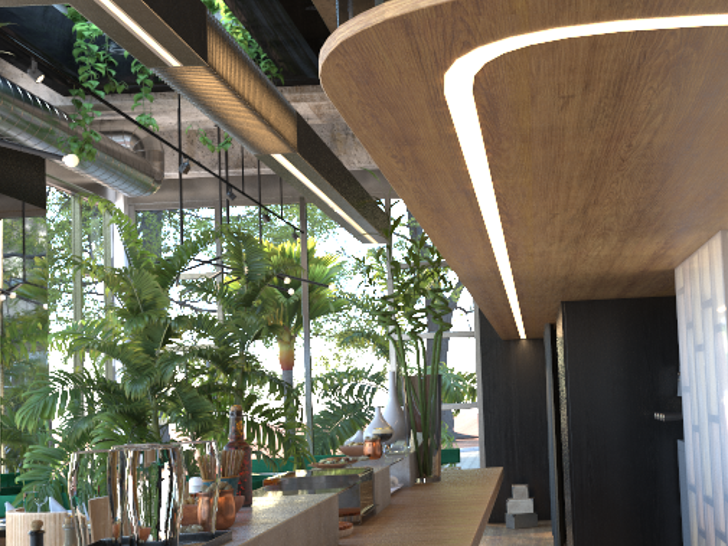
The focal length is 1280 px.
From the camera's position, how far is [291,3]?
8.89 metres

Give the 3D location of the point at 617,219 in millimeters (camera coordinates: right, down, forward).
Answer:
(843, -179, 4206)

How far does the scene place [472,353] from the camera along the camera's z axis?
1458cm

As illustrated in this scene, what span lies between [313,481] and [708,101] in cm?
236

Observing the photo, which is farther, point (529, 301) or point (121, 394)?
point (121, 394)

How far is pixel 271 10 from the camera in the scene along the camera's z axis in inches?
340

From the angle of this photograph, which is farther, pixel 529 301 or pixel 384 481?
pixel 529 301

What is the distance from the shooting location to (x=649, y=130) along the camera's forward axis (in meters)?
2.72

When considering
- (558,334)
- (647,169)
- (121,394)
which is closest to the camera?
(647,169)

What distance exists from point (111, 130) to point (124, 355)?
310cm

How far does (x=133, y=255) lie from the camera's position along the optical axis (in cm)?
1163

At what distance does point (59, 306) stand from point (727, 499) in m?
9.76

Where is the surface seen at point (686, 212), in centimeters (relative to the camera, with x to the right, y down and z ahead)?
(105, -20, 408)

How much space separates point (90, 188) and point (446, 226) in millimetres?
10453

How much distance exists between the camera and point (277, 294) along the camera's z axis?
49.0 ft

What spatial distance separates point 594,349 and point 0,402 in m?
5.13

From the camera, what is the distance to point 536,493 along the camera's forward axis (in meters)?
14.1

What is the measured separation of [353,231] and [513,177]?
10.7ft

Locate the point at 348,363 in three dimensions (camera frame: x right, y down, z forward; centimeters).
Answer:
(-16, 103, 1475)

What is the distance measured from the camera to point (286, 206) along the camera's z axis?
15.0 metres

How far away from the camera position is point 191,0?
3108 mm

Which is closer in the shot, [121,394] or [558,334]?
[558,334]

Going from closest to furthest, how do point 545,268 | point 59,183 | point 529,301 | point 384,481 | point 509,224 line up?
point 509,224 → point 384,481 → point 545,268 → point 529,301 → point 59,183
